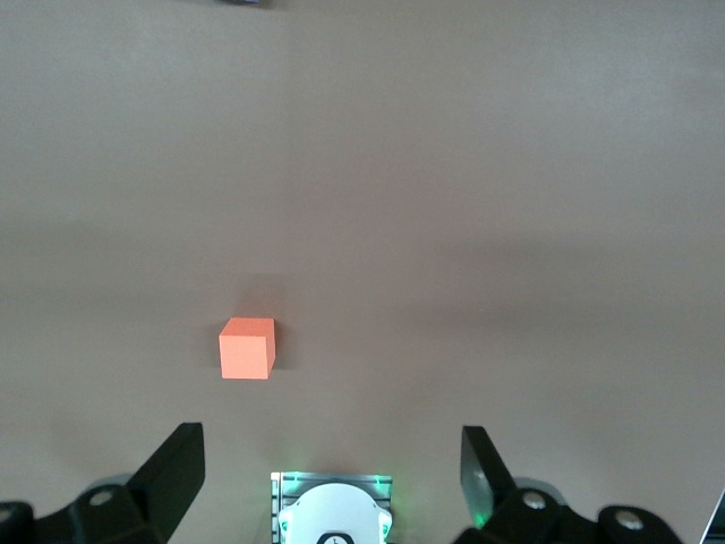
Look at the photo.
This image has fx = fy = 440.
- How far does the orange block @ x=248, y=348 lie from the point of view of this shot?
- Approx. 56.6 cm
- How far does point x=349, y=479 lie from the point of view of this shot?
- Approx. 71.9 cm
- How far does point x=554, y=207 lie from the point of view of this shot?
- Approx. 57.8 cm
- How far does point x=189, y=380 lie from the point of view of this shot?
- Approx. 64.5 cm
- How far does point x=482, y=413 lie from the point of view of this shot?
- Approx. 67.9 cm
